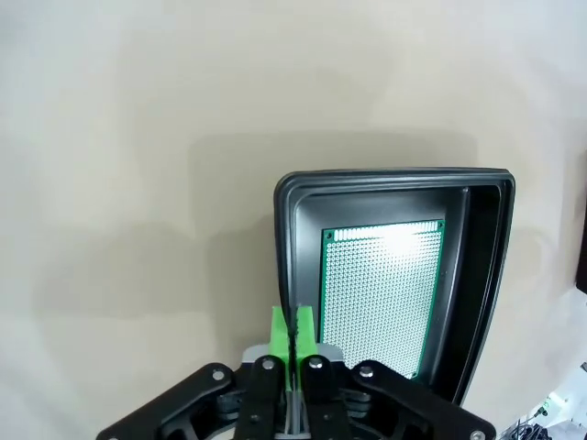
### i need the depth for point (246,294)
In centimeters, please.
17.2 cm

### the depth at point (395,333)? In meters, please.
0.176 m

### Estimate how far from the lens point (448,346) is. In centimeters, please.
18.2 cm

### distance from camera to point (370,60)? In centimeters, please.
16.3 cm

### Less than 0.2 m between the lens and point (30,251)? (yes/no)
Yes

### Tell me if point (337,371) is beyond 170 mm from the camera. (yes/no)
No

